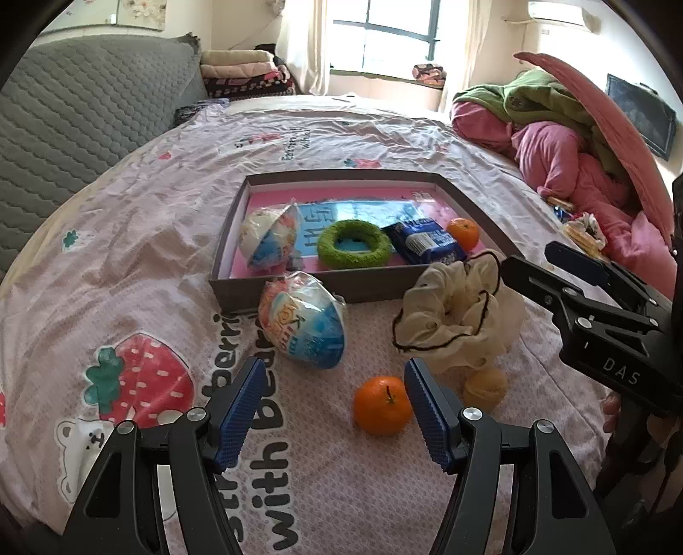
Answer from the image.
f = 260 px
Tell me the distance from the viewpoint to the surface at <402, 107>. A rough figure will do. 123 centimetres
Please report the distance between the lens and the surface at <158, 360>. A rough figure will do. 15 centimetres
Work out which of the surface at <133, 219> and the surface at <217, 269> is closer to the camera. The surface at <217, 269>
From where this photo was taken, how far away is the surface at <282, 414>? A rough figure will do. 15 centimetres
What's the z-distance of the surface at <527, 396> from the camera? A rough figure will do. 16 centimetres
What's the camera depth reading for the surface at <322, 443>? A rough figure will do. 14 centimetres
